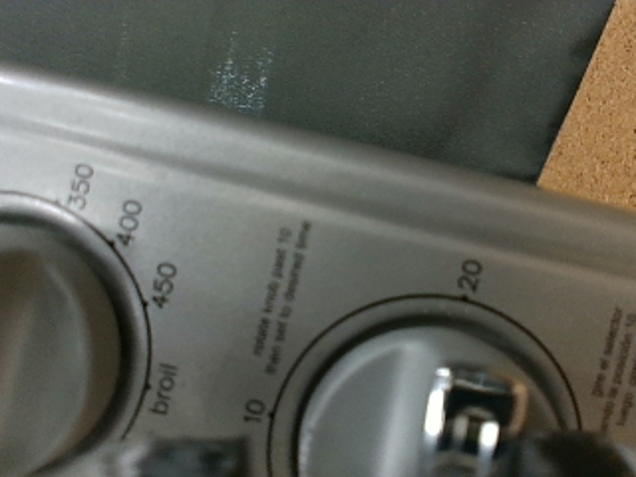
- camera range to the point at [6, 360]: 0.08 metres
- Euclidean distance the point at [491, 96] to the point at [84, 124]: 0.29 metres
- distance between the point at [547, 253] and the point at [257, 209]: 0.04 metres
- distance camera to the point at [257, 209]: 0.08 metres
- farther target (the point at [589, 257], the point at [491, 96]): the point at [491, 96]
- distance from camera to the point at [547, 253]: 0.08 metres
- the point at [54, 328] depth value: 0.08 metres
